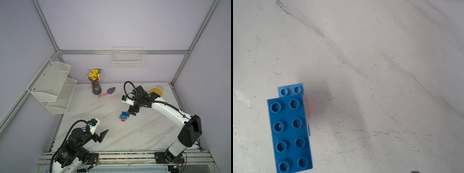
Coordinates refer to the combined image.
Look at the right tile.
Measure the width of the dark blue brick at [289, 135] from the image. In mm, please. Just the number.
32

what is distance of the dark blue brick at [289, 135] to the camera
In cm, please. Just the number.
14.5

